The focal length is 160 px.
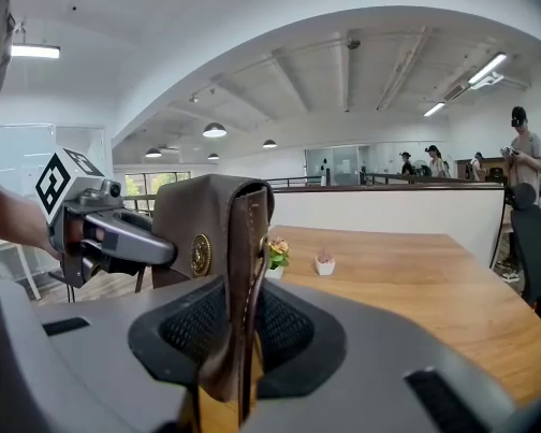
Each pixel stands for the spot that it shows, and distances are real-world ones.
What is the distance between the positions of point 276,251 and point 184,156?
20.422 feet

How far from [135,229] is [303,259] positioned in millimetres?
585

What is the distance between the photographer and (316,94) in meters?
4.075

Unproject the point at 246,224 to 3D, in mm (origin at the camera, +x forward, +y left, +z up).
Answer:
(104, 15, -5)

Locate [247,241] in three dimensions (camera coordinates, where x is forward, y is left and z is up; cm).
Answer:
(10.4, 1.5, -1.6)

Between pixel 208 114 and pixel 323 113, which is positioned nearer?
pixel 208 114

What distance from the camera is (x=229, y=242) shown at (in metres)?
0.107

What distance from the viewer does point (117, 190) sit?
6.54 inches

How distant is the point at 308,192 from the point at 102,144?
360.9 cm

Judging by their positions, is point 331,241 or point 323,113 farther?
point 323,113

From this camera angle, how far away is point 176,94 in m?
1.350

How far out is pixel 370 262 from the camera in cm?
57.1

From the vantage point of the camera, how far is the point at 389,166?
5.275m

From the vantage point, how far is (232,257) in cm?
10.6

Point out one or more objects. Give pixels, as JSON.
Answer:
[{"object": "backpack", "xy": [213, 235]}]

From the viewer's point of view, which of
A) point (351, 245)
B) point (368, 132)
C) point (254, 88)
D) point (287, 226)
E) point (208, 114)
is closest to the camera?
point (351, 245)

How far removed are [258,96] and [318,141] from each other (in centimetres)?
280.6

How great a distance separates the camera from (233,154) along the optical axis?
20.150ft
